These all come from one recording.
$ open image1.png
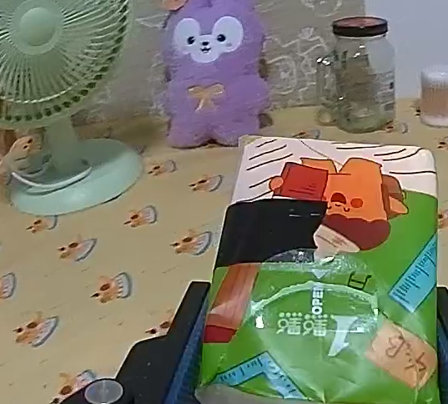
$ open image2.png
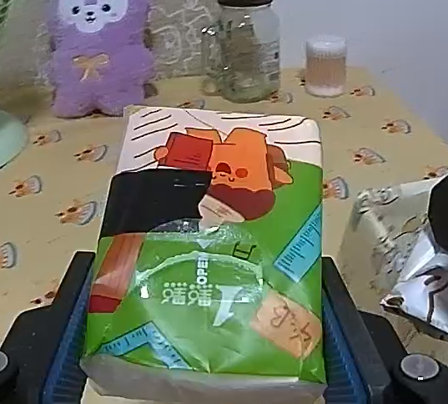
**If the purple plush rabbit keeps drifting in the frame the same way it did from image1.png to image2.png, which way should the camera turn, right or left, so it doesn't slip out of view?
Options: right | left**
left

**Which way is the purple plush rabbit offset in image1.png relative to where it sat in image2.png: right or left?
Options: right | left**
right

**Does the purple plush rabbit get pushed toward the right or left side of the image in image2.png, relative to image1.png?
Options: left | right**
left

